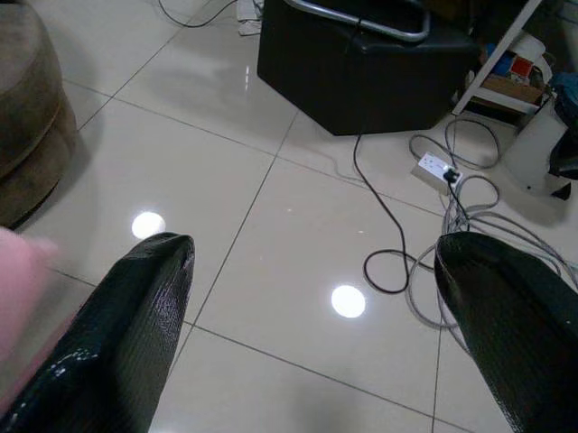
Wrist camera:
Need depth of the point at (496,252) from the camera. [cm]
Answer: Close to 8.0 centimeters.
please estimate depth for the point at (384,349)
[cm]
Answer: I'd estimate 83.7 centimeters.
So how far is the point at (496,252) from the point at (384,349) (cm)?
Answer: Just about 83.5 centimeters.
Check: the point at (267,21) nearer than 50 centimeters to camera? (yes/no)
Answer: no
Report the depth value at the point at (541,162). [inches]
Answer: Looks like 42.4 inches.
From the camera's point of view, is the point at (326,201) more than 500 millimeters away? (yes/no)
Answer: yes
